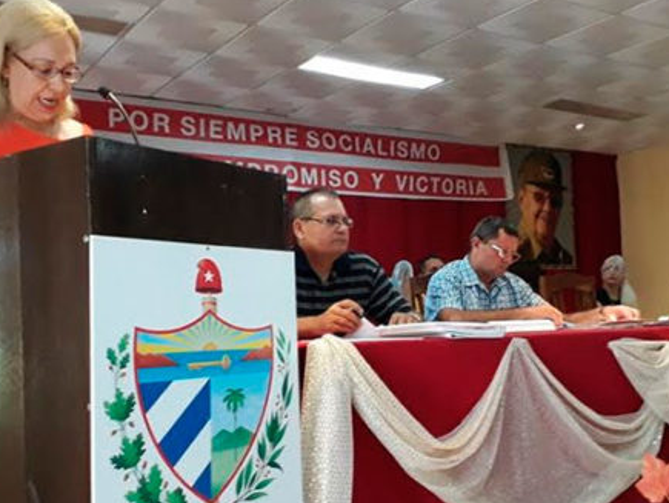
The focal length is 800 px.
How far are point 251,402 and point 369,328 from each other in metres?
0.81

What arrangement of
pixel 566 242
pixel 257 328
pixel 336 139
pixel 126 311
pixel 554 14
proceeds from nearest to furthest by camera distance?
pixel 126 311 → pixel 257 328 → pixel 554 14 → pixel 336 139 → pixel 566 242

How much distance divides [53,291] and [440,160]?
20.2 feet

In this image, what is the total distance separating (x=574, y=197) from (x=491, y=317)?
17.5 ft

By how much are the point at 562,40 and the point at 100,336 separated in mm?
4407

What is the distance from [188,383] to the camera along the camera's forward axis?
0.87 meters

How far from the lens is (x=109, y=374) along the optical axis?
0.79 meters

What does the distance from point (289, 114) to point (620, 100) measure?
8.13ft

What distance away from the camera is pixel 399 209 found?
6.62 metres

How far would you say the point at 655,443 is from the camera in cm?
196

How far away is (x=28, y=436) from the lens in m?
0.85

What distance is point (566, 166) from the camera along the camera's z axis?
757 cm

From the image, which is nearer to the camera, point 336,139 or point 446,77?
point 446,77

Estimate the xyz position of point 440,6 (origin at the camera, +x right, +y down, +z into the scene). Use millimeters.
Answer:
(538, -1234, 4128)

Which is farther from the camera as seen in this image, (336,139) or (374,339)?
(336,139)

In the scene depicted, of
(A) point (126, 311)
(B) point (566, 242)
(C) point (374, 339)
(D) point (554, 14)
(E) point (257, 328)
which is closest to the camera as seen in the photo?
(A) point (126, 311)

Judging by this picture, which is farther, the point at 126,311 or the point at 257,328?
the point at 257,328

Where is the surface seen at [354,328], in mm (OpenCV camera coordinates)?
(42, 163, 1682)

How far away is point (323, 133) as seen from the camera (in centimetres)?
621

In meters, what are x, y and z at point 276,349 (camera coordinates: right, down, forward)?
(-0.07, 0.12, 1.01)

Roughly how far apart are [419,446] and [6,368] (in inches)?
34.4

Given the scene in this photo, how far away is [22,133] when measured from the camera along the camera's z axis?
3.75ft

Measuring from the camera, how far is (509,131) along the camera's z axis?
22.3 feet
